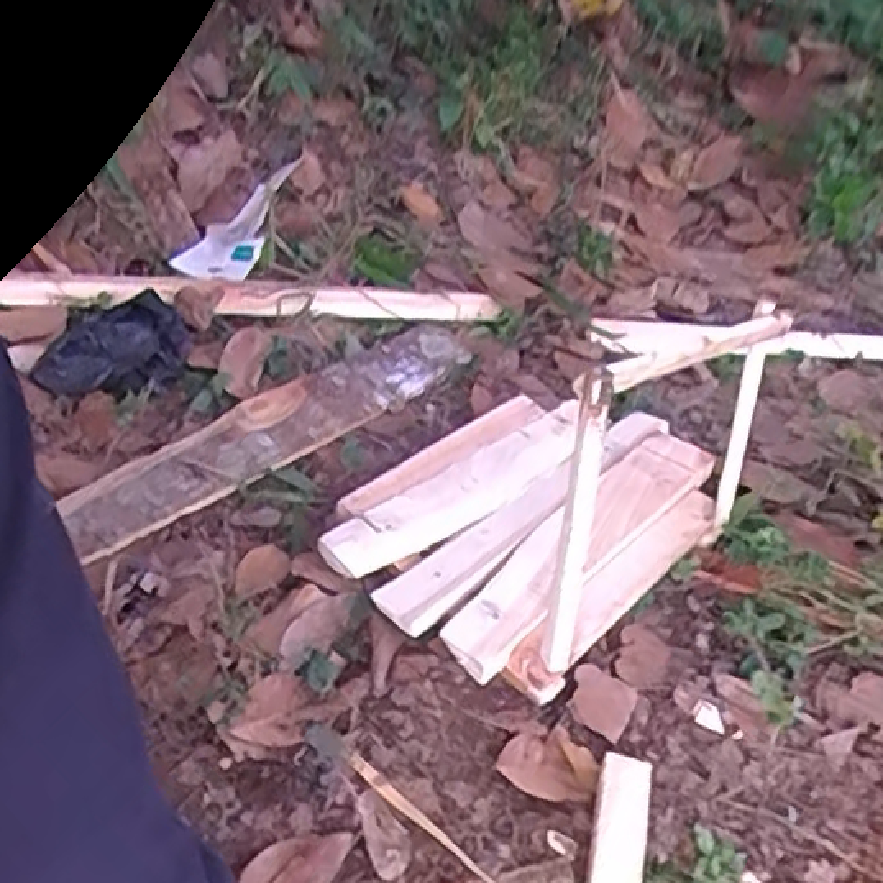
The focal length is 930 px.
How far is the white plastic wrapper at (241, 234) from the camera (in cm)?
119.2
